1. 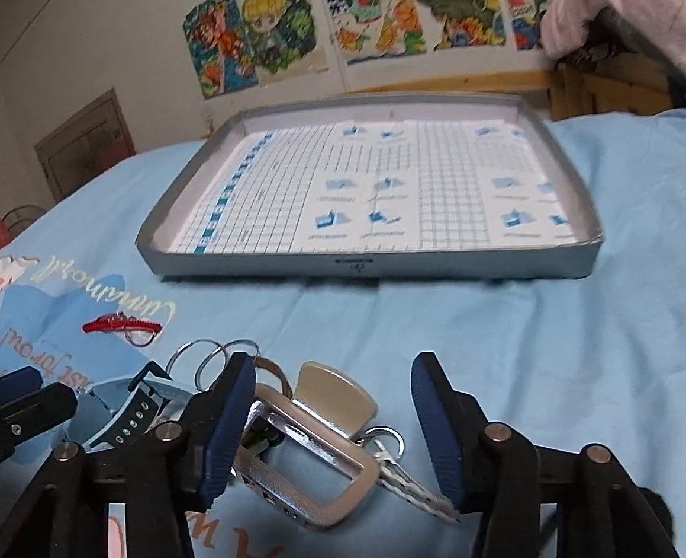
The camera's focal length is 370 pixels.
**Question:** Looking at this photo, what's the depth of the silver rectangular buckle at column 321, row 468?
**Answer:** It's about 138 mm away.

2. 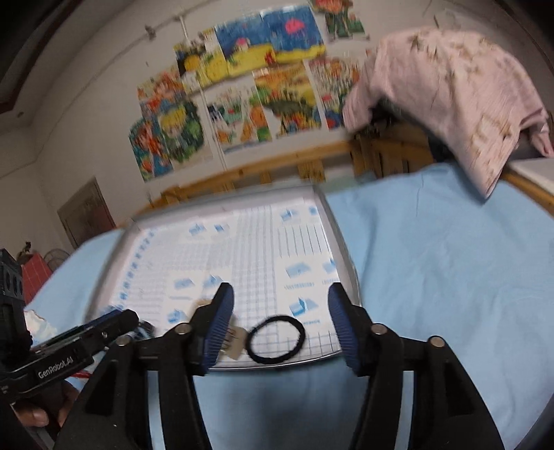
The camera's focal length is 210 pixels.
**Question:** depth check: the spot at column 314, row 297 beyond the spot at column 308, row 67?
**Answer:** no

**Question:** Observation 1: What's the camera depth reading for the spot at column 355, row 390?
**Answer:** I'd estimate 129 mm.

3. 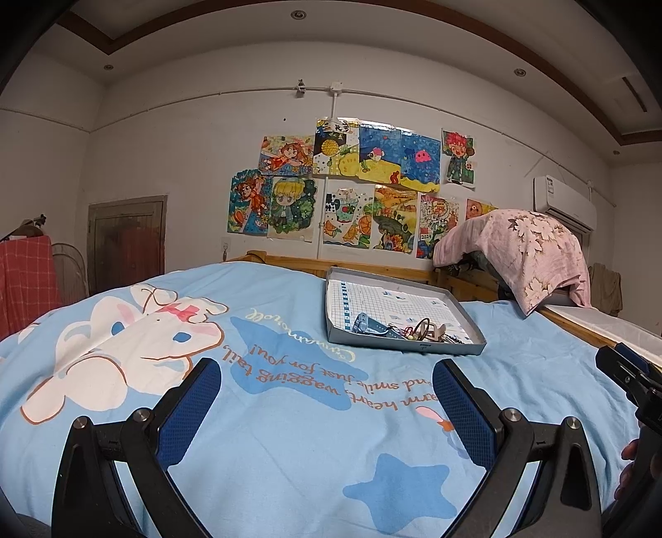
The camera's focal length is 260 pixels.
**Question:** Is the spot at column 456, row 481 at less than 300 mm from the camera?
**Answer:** yes

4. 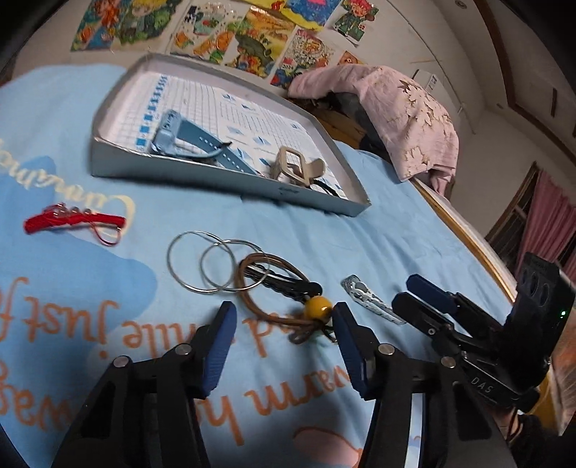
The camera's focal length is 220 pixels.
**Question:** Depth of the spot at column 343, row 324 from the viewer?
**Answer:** Around 98 mm.

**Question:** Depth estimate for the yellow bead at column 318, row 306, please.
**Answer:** The depth is 123 mm.

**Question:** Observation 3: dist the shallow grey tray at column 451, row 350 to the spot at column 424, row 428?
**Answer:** Approximately 269 mm.

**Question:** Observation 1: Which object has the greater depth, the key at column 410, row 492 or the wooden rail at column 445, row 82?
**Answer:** The wooden rail, by depth.

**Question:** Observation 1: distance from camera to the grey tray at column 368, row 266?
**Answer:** 225 mm from the camera.

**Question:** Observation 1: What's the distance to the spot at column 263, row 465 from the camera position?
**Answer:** 112 mm or so.

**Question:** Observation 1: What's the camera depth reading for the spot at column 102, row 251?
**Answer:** I'd estimate 305 mm.

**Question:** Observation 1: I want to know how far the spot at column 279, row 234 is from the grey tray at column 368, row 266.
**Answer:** About 97 mm, straight-line.

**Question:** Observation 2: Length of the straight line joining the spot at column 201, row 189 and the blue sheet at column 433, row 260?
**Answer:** About 1096 mm apart.

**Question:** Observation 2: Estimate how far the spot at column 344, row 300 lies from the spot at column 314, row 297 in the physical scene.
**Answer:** About 116 mm.

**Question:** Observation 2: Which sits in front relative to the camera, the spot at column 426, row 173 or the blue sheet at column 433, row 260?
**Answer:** The blue sheet at column 433, row 260 is closer.

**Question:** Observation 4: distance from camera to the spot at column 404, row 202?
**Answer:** Estimated at 414 mm.

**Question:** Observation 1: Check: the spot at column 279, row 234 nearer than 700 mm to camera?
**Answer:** yes

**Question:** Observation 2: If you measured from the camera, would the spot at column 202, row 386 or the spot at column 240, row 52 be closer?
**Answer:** The spot at column 202, row 386 sits closer.

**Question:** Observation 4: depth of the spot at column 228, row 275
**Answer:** Roughly 130 mm from the viewpoint.

